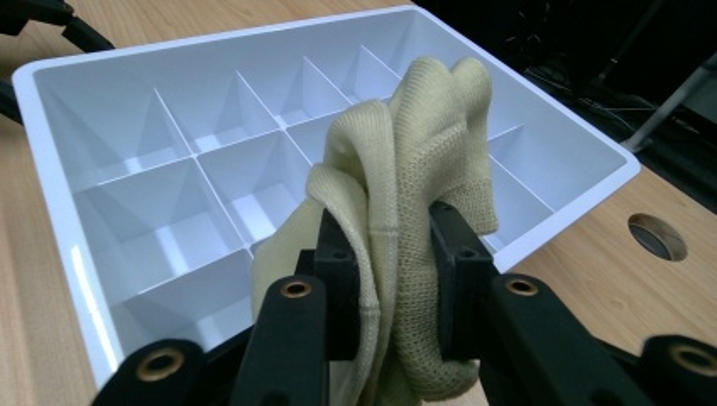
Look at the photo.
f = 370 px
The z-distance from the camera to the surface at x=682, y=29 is 1530 mm.
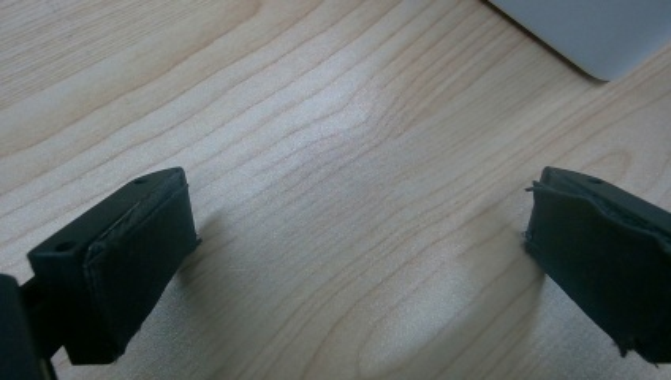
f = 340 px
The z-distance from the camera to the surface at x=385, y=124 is 105 mm.
